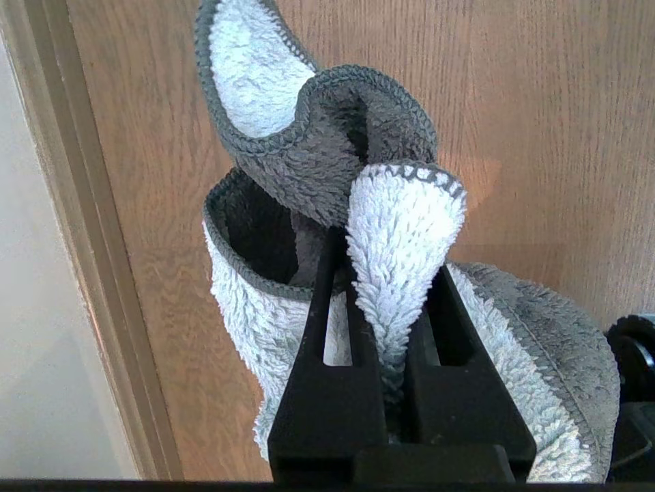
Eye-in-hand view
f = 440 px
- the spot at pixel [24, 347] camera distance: 15.5 inches
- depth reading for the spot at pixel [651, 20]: 15.4 inches
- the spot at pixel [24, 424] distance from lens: 15.6 inches
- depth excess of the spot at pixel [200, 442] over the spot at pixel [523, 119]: 8.8 inches
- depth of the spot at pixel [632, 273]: 19.5 inches
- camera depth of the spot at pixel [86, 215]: 17.8 inches
